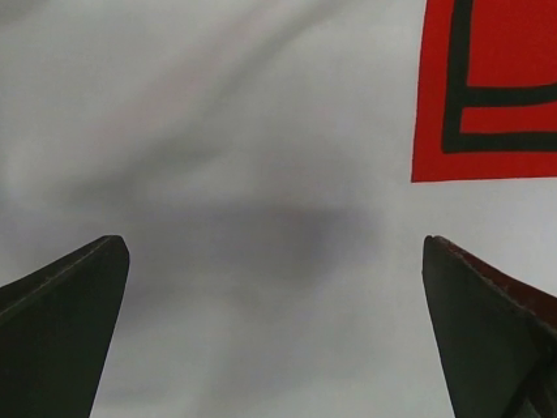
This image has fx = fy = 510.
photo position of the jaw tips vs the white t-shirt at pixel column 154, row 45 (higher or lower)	Lower.
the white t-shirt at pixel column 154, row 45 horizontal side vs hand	Left.
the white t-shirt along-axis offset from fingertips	48 mm.
